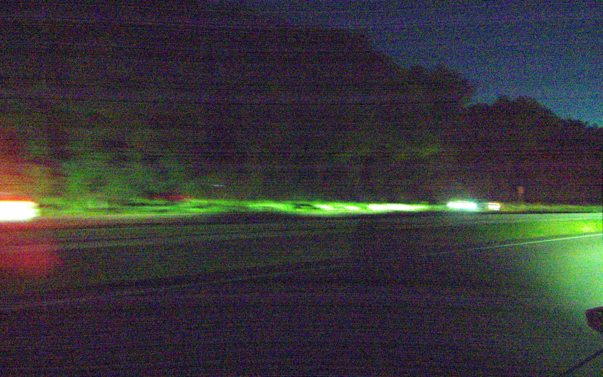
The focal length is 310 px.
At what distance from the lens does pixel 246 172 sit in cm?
3632

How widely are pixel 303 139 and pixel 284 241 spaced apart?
28.1m

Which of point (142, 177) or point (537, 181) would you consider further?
point (537, 181)

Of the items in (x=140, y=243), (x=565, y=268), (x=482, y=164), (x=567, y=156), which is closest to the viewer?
(x=140, y=243)

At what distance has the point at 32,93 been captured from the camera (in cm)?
1731

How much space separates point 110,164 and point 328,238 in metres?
21.2

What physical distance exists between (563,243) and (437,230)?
14.9 ft

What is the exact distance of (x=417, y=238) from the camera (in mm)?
8546

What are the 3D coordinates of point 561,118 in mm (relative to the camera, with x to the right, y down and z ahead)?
(48298, -12941, 57989)

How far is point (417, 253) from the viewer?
7696mm

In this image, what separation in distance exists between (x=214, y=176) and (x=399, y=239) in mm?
22614

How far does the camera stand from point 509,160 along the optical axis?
159ft

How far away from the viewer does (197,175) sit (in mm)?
27570

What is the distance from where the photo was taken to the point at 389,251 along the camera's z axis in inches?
308

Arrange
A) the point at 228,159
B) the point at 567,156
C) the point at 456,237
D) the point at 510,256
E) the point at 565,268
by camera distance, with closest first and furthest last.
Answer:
the point at 565,268 < the point at 510,256 < the point at 456,237 < the point at 228,159 < the point at 567,156

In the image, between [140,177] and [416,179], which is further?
[416,179]

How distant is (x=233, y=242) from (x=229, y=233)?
68 centimetres

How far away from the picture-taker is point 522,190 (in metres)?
41.5

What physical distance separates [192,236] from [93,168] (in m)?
21.5

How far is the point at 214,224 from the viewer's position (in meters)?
5.87

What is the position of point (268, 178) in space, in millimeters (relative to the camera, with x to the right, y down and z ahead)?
(-3571, -1179, 30816)

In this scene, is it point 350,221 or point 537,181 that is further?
point 537,181

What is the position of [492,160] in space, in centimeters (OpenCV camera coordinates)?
(3109, -474, 5084)
